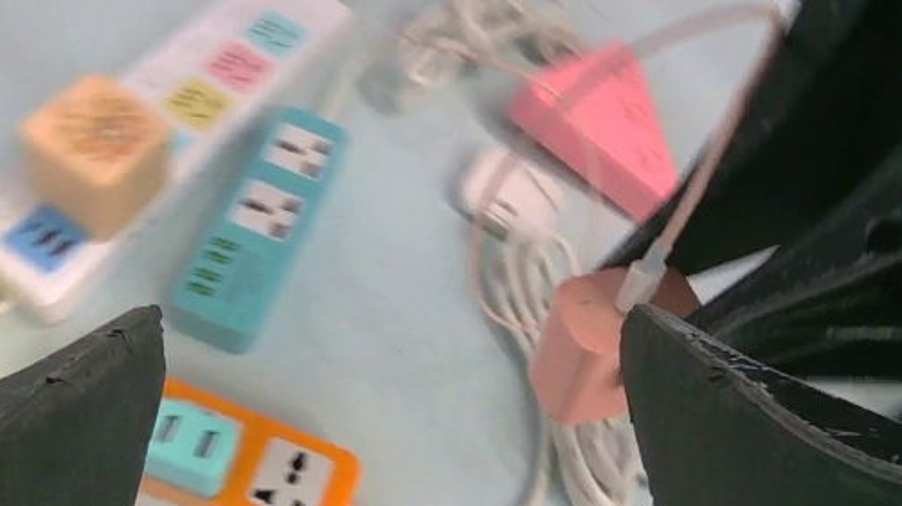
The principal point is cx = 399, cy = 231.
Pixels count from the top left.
- If the camera's axes are x forward, y left, z up, what are the coordinates of the white power strip relative to the camera, in mm?
= 516, 104, 120
